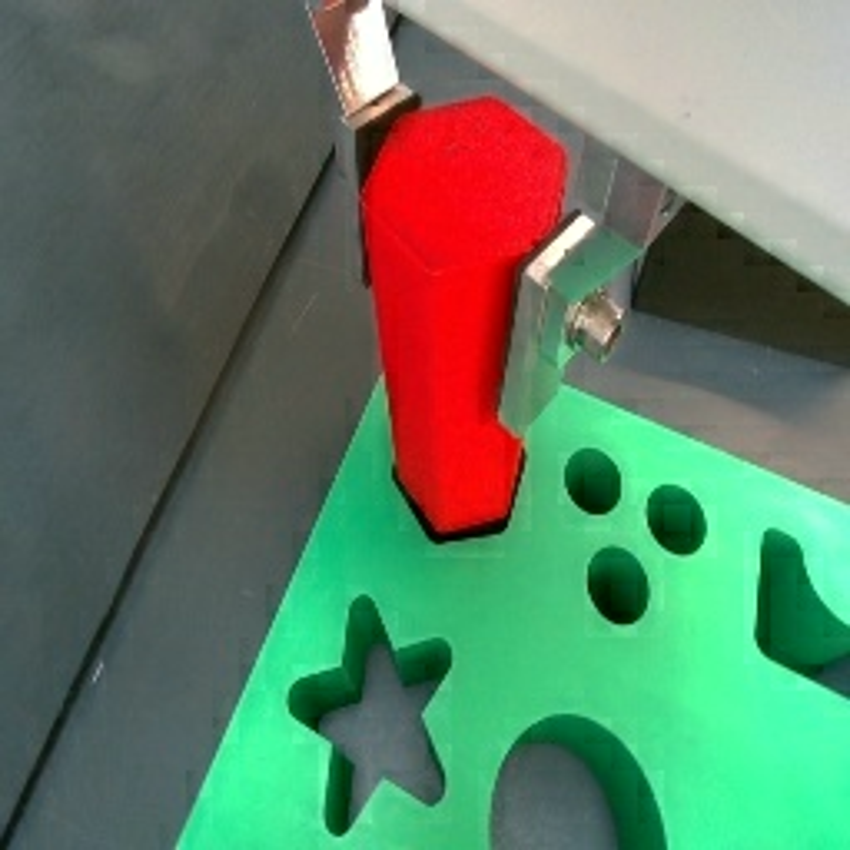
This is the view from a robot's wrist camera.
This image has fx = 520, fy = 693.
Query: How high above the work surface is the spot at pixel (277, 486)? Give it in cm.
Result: 0.0
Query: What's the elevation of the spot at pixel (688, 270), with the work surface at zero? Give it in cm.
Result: 2.9
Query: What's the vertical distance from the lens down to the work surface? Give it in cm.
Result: 23.2
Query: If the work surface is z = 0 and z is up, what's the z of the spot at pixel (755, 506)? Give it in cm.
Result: 5.0
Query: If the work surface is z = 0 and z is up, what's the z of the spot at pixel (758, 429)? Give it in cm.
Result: 0.0
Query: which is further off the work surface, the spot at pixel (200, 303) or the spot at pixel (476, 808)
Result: spot at pixel (476, 808)
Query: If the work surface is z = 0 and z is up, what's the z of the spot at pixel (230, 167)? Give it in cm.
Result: 4.1
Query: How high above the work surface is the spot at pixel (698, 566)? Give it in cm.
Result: 5.0
